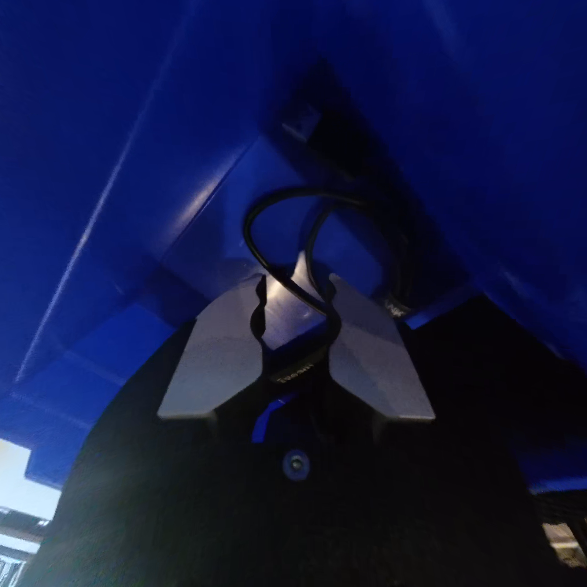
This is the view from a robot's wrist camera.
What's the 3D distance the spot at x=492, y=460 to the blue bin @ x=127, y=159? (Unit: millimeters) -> 103mm
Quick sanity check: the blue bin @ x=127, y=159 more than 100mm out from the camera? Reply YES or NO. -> NO
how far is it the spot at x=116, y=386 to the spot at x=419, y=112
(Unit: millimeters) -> 194mm
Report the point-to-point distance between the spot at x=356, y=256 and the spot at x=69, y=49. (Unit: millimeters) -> 126mm
